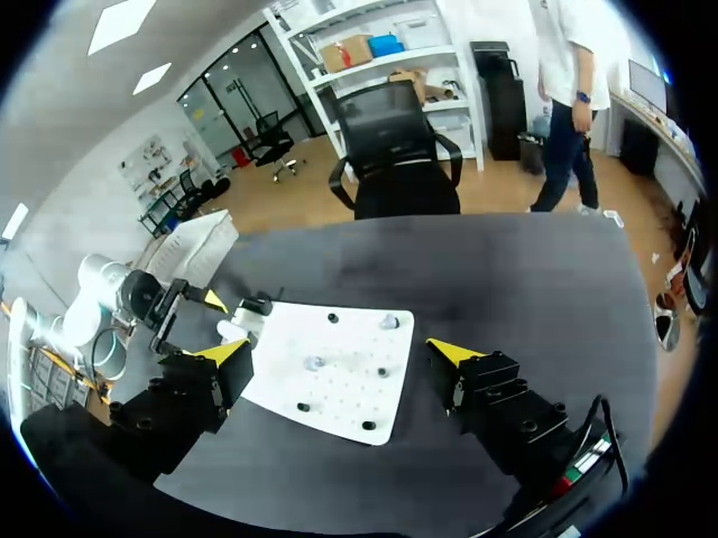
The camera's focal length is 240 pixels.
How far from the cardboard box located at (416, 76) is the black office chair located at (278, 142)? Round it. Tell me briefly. 186 centimeters
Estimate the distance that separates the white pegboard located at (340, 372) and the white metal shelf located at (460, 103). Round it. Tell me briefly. About 182 centimeters apart.
